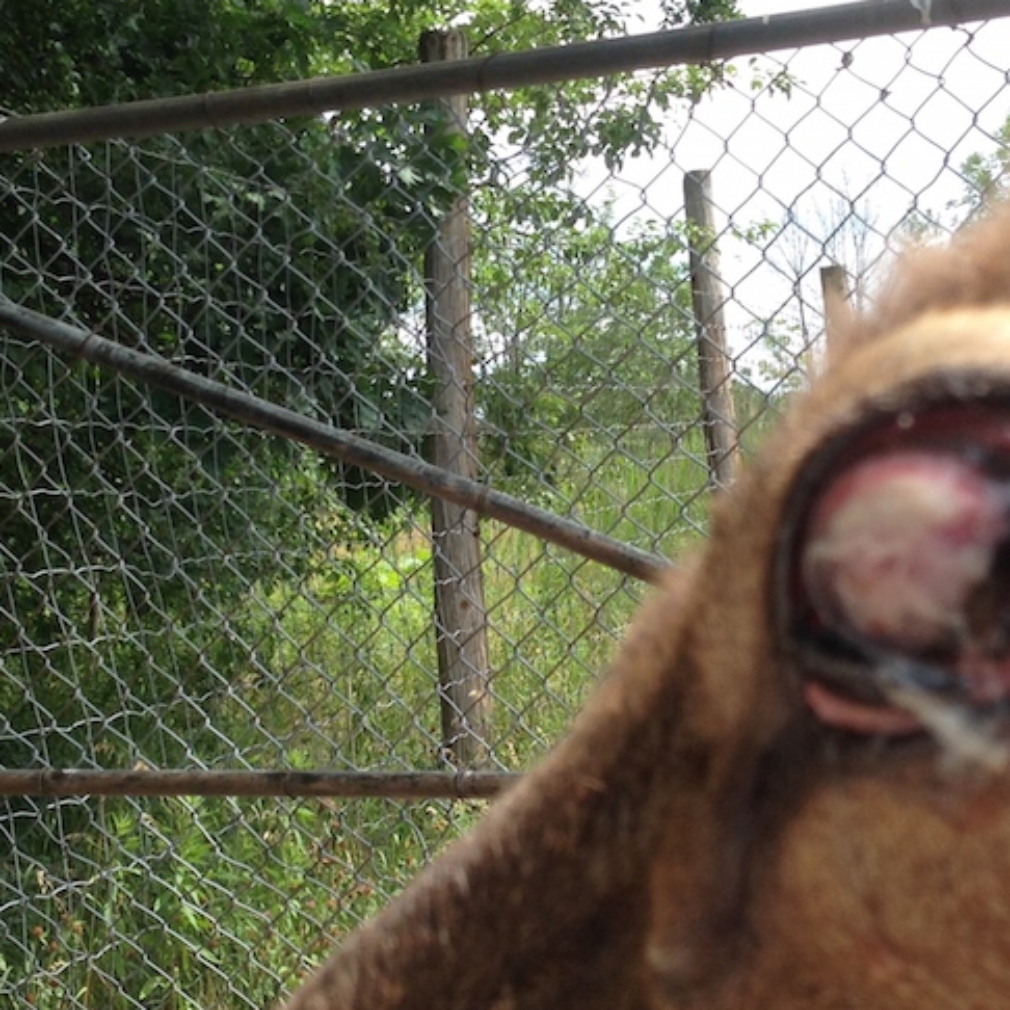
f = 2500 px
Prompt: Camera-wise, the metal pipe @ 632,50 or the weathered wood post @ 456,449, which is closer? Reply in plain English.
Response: The metal pipe is nearer the lens.

